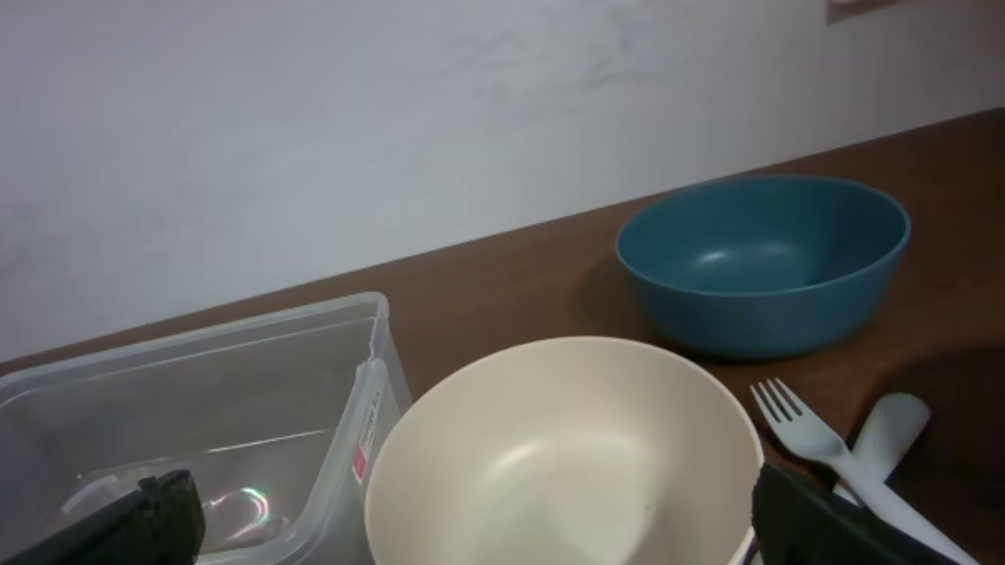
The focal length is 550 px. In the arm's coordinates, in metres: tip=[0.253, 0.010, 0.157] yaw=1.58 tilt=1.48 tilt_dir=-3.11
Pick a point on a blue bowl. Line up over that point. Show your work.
Blue bowl: at (760, 253)
Going straight down, the gripper lands: below the image
Error right in the image ≈ 0.196 m
Error up in the image ≈ 0.324 m
Image right, in the arm's axes = (cos(yaw), sin(yaw)) = (cos(1.58), sin(1.58)) = (-0.009, 1.000)
Image up, in the arm's axes = (-sin(yaw), cos(yaw)) = (-1.000, -0.009)
Move = error right · image right + error up · image up = 0.196 · (-0.009, 1.000) + 0.324 · (-1.000, -0.009) = (-0.326, 0.193) m
Target = tip + move = (0.253, 0.010) + (-0.326, 0.193) = (-0.073, 0.203) m
Length of the move = √((-0.326)² + 0.193²) = 0.379 m
Lined up to begin with (within 0.02 m)? 0.379 ≥ 0.02, so no
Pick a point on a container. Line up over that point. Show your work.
Container: at (257, 401)
Going straight down, the gripper lands: below the image
Error right in the image ≈ -0.195 m
Error up in the image ≈ 0.241 m
Image right, in the arm's axes = (cos(yaw), sin(yaw)) = (cos(1.58), sin(1.58)) = (-0.009, 1.000)
Image up, in the arm's axes = (-sin(yaw), cos(yaw)) = (-1.000, -0.009)
Move = error right · image right + error up · image up = -0.195 · (-0.009, 1.000) + 0.241 · (-1.000, -0.009) = (-0.239, -0.197) m
Target = tip + move = (0.253, 0.010) + (-0.239, -0.197) = (0.014, -0.187) m
Length of the move = √((-0.239)² + (-0.197)²) = 0.310 m
Lined up to begin with (within 0.02 m)? 0.310 ≥ 0.02, so no
